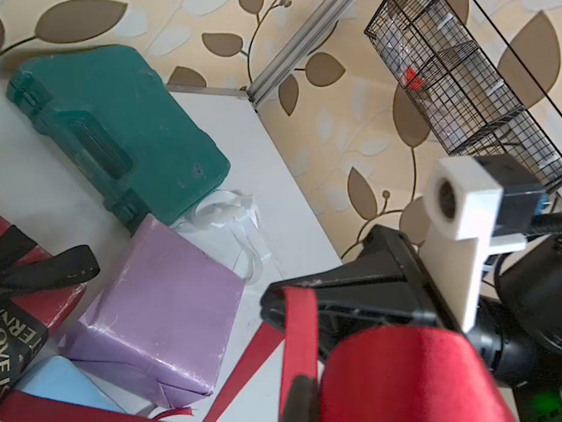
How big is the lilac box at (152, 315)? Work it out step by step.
Real size ≈ 13.2 cm
Edges: (108, 286), (221, 362)
Apparent size = √((221 - 108)² + (362 - 286)²) = 136 px
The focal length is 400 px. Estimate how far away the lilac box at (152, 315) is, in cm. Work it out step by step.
Distance from the camera = focal length · real size / apparent size = 400 · 13.2 / 136 = 38.8 cm
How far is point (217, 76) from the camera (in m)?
0.820
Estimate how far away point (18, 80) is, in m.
0.464
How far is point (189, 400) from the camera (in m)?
0.397
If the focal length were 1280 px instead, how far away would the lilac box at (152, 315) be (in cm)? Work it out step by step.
Distance from the camera = focal length · real size / apparent size = 1280 · 13.2 / 136 = 124.2 cm
